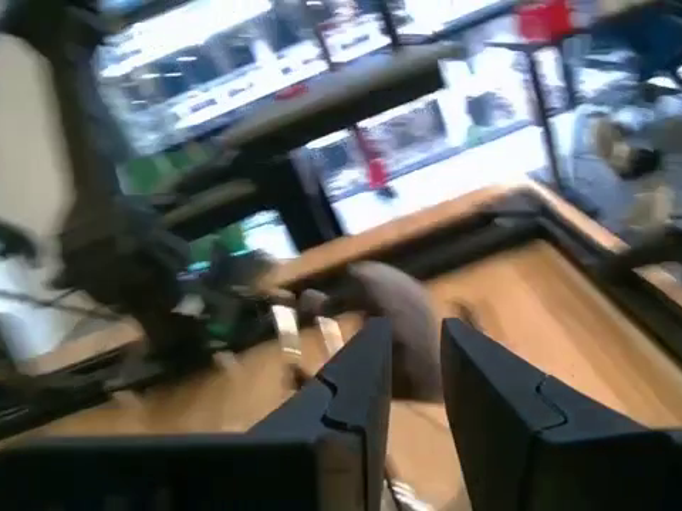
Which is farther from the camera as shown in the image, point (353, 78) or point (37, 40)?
point (353, 78)

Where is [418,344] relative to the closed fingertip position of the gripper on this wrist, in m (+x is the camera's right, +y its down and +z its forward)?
(0.008, 0.012, 0.050)

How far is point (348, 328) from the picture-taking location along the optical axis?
40.3 centimetres

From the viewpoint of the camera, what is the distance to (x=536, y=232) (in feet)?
1.321

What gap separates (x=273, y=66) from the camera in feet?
10.242

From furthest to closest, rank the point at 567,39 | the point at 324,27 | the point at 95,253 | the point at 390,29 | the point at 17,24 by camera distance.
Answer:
1. the point at 324,27
2. the point at 567,39
3. the point at 390,29
4. the point at 17,24
5. the point at 95,253

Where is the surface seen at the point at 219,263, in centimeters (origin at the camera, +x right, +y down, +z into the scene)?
(-13.7, 0.9, 53.6)

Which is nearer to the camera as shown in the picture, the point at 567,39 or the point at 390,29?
the point at 390,29

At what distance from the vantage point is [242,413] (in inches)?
14.34

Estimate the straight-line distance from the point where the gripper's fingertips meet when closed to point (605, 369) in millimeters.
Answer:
205

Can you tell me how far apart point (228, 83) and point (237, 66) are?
0.130 m

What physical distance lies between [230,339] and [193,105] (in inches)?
120.73

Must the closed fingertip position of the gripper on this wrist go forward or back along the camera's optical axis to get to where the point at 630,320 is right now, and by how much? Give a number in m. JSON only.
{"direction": "forward", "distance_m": 0.171}

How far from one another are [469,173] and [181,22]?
2096mm

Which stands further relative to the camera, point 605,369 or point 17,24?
point 17,24

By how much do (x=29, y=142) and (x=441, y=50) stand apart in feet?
9.280

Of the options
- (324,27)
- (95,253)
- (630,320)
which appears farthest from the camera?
(324,27)

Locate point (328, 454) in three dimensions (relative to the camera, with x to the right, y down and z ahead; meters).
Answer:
(-0.001, 0.015, 0.035)

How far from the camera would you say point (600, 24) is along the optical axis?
66.12 inches

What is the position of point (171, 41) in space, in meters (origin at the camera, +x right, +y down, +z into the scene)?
(-1.097, -1.388, 3.080)

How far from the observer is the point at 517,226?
40.7cm

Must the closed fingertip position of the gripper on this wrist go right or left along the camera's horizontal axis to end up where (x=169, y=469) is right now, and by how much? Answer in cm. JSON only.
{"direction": "left", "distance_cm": 3.2}

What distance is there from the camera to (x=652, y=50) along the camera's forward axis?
234.3cm

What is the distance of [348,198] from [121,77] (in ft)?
5.526

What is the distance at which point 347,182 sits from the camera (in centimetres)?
323.2

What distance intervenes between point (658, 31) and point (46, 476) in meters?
3.046

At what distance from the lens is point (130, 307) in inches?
16.96
